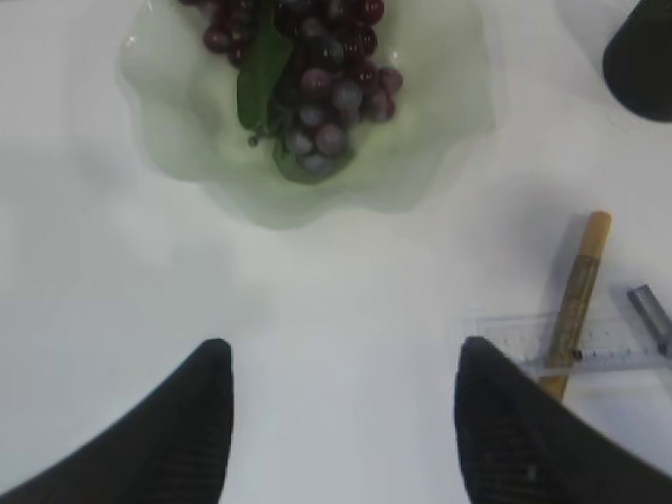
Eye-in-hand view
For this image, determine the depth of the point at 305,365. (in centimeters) Roughly 34.7 cm.
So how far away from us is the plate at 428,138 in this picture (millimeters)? 368 mm from the camera.
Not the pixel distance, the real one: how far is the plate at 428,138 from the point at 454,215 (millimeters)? About 53 mm.
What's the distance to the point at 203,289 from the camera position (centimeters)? 35.9 cm or so.
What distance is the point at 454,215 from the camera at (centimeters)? 37.7 cm.
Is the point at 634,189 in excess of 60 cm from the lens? No.
